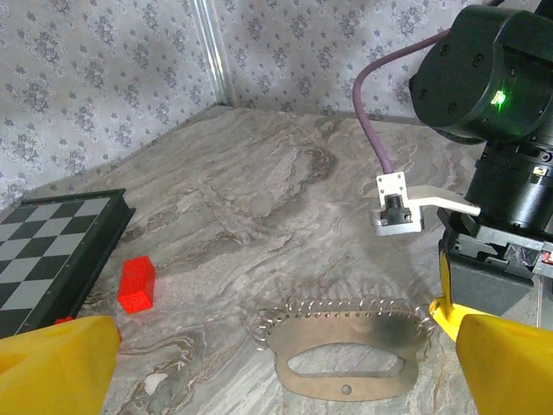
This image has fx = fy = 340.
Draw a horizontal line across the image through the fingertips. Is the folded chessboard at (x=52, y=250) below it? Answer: No
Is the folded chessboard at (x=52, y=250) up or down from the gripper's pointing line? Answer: Down
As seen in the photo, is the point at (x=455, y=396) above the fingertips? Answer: No
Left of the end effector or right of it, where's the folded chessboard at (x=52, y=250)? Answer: Left
